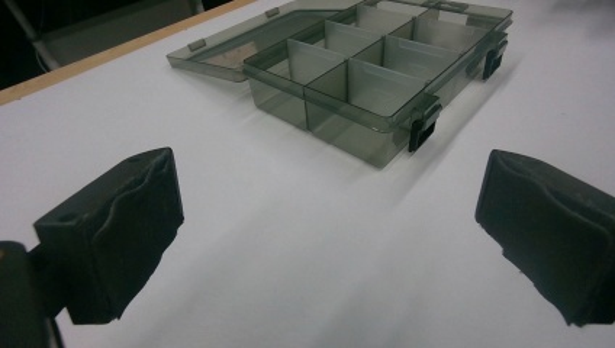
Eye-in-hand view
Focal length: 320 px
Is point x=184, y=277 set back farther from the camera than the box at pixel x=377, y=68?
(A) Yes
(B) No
(B)
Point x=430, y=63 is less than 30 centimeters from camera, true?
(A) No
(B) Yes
(B)
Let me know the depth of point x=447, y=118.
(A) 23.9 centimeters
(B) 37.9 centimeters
(A)
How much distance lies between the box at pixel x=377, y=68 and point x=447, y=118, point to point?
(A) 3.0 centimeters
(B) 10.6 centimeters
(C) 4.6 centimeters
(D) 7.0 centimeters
(D)
